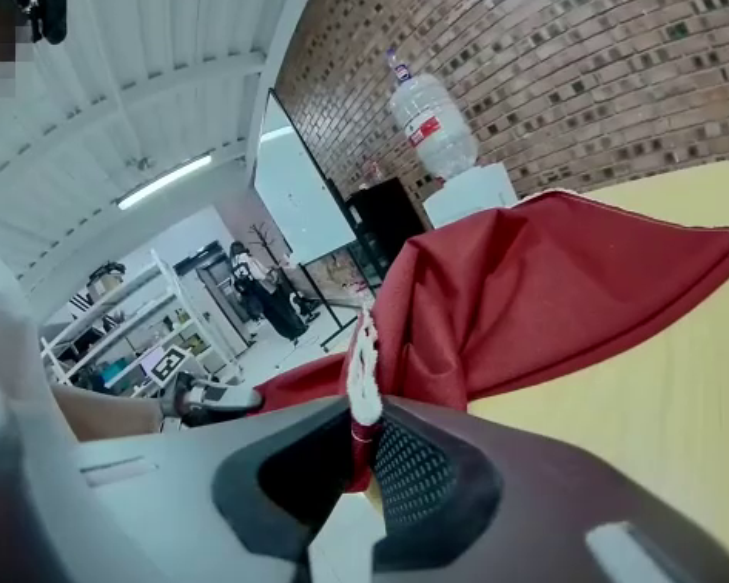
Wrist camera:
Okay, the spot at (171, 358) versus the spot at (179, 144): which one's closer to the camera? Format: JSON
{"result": "spot at (171, 358)"}
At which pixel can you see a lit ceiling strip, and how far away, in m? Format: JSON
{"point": [164, 179], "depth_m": 1.91}
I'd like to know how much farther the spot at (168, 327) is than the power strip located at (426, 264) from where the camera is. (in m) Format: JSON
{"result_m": null}
